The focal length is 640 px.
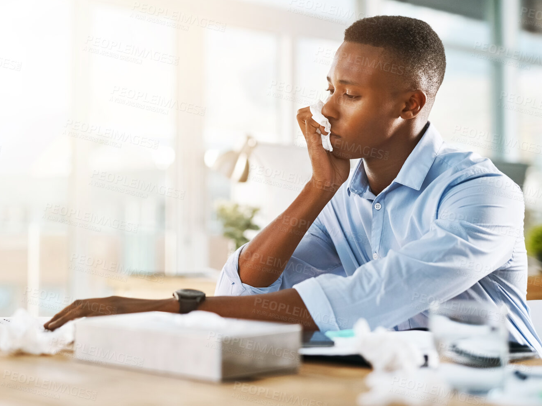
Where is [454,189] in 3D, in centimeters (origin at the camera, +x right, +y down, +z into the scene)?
(33, -2, 116)

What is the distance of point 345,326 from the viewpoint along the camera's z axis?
3.03ft

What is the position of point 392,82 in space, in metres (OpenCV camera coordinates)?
(0.26, -0.26, 1.35)

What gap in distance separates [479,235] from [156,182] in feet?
9.88

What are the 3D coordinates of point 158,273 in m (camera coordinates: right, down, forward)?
(-0.49, 0.31, 2.80)

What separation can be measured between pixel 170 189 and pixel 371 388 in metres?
3.36

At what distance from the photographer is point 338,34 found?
451cm

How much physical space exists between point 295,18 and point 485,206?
138 inches

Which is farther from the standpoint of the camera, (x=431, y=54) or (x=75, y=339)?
(x=431, y=54)

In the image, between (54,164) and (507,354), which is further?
(54,164)

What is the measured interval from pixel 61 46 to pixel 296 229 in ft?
8.72

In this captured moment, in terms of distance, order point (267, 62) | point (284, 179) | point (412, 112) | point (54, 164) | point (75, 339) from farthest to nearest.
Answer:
1. point (267, 62)
2. point (54, 164)
3. point (284, 179)
4. point (412, 112)
5. point (75, 339)

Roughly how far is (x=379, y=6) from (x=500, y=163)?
2.76 metres

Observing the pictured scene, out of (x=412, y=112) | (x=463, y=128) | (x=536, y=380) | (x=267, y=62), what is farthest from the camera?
(x=463, y=128)

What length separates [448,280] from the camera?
3.05 feet

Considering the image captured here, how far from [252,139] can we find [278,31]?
188cm

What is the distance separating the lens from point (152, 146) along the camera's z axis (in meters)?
3.81

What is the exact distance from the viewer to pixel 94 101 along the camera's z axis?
3643mm

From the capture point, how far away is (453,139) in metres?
5.00

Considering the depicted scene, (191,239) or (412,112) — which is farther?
(191,239)

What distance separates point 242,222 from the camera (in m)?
2.72

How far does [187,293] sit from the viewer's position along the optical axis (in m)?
0.95

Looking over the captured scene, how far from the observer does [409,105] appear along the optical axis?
139 cm
